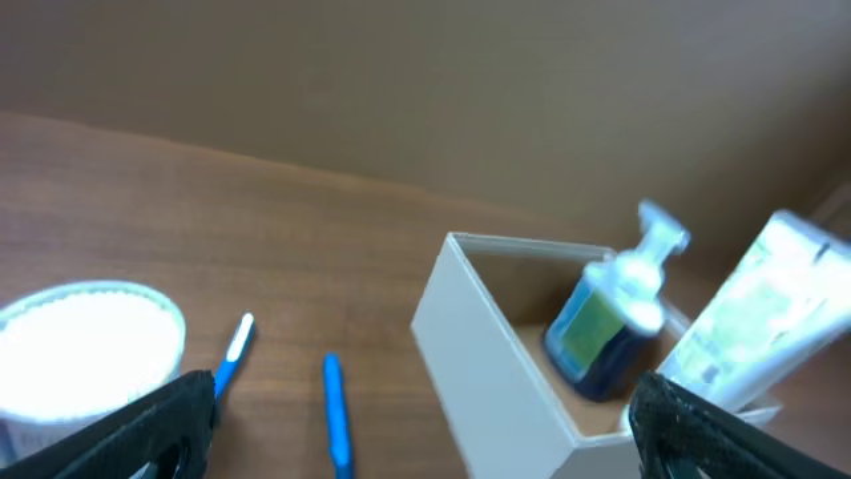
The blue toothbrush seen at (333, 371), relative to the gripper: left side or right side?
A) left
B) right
A
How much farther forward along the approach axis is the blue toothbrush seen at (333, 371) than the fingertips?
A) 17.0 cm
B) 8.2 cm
A
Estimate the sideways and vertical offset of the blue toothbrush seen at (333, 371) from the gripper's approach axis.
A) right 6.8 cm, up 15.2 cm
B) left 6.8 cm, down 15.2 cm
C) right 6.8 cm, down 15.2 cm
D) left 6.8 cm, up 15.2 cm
B
